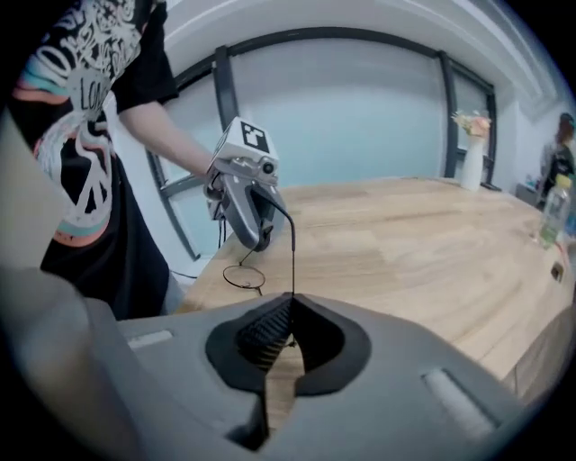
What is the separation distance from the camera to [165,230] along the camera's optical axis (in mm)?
1096

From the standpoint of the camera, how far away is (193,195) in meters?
1.057

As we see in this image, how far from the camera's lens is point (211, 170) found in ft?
0.530

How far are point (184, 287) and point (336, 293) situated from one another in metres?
1.697

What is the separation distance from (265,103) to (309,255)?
1.045 m

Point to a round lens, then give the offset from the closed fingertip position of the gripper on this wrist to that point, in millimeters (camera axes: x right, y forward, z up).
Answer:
(243,277), offset (-62, 81, -22)

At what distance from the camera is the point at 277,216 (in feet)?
0.616

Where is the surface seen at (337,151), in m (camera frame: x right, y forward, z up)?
(0.334, 0.854, 0.526)

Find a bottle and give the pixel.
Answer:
[553, 212]

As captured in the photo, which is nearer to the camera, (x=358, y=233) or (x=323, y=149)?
(x=358, y=233)

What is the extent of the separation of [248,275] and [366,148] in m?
1.074

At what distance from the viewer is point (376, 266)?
0.159m

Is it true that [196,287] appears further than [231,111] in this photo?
No

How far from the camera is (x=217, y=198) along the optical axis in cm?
19.1

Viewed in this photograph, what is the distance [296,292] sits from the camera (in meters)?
0.152

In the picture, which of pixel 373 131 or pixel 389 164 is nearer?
pixel 373 131

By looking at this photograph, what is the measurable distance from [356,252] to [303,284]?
0.306 ft

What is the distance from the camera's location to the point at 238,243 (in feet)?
0.896

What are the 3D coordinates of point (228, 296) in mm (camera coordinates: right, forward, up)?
(-82, 160, -92)
